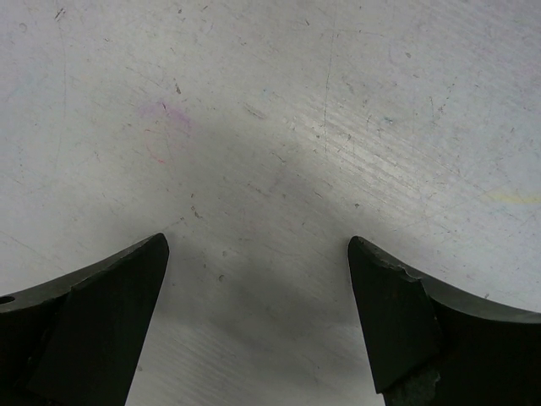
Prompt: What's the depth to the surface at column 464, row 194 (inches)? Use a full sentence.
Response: In this image, the depth of the surface at column 464, row 194 is roughly 5.6in.

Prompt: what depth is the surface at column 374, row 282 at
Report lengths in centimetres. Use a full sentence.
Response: The z-distance from the camera to the surface at column 374, row 282 is 11.7cm.

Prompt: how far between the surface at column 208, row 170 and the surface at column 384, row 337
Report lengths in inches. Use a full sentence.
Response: The surface at column 384, row 337 lies at a distance from the surface at column 208, row 170 of about 4.0in.

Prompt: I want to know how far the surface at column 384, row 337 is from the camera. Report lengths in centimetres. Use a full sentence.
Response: Looking through the camera, the surface at column 384, row 337 is about 10.8cm away.

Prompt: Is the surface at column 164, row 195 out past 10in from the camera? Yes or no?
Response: No.

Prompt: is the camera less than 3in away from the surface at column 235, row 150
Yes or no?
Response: No.

